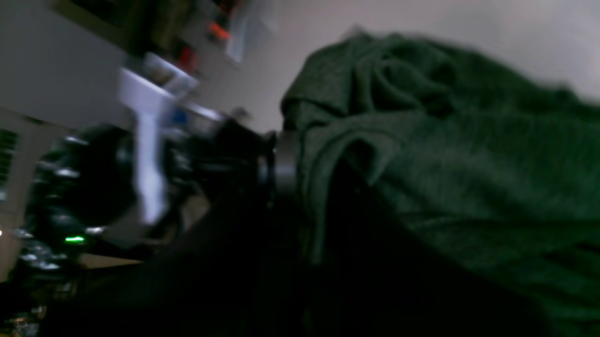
Prompt: What's the depth of pixel (x=558, y=30) in this frame? No need to be exact.
Response: ~0.15 m

Prompt: distance from pixel (x=401, y=27) to pixel (x=558, y=30)? No need to be exact.
Response: ~0.11 m

Prompt: How much farther into the scene does pixel (x=263, y=130) lie than pixel (x=498, y=54)? No need to be exact.
Response: ~0.17 m

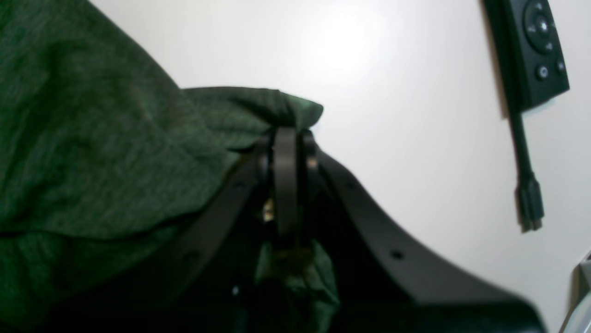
Prompt: What's the depth of pixel (x=189, y=101) in this frame? No need to be exact.
Response: ~0.11 m

Prompt: distance from pixel (x=189, y=101) to pixel (x=336, y=95)? No need to be exact.
Response: ~0.07 m

Prompt: How much farther into the scene does pixel (x=524, y=123) lie than pixel (x=221, y=88)? No need to be exact.
Response: ~0.05 m

